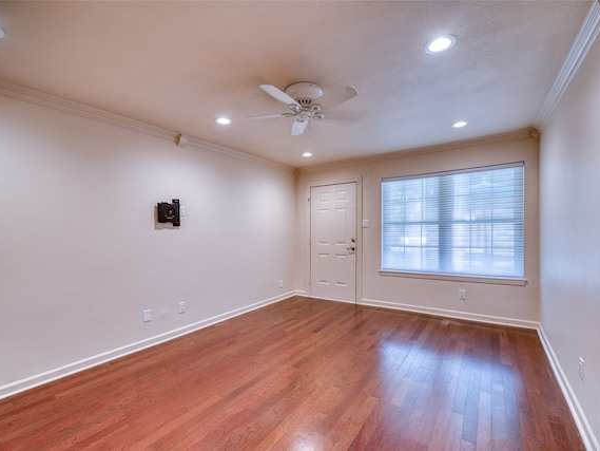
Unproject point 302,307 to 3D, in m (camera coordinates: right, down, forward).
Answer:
(0.03, 1.33, 4.68)

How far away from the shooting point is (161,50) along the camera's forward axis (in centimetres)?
188

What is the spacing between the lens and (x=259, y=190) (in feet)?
15.6

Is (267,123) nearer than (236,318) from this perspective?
Yes

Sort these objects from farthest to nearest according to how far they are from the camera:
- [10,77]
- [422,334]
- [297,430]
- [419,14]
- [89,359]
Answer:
[422,334] → [89,359] → [10,77] → [297,430] → [419,14]

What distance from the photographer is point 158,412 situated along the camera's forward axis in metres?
2.05

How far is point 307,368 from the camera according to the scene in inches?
106

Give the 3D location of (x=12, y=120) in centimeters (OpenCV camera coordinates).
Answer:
(-232, -84, 233)

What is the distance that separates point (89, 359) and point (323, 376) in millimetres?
2189

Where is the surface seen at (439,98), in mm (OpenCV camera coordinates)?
(1247, -1134, 2604)

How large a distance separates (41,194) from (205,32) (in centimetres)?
202

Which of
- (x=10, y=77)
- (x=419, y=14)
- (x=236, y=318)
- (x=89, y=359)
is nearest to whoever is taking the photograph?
(x=419, y=14)

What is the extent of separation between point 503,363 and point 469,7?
289 centimetres

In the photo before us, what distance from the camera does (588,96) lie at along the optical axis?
182cm

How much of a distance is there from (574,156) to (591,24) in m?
0.86

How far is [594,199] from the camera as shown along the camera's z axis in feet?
5.60

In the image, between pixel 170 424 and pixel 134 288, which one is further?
pixel 134 288

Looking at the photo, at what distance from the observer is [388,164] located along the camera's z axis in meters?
4.61

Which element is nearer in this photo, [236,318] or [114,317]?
[114,317]

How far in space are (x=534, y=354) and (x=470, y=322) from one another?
974 millimetres

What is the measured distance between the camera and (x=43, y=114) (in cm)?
250

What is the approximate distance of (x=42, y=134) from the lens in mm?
2488

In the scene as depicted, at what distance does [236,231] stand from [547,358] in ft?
12.6
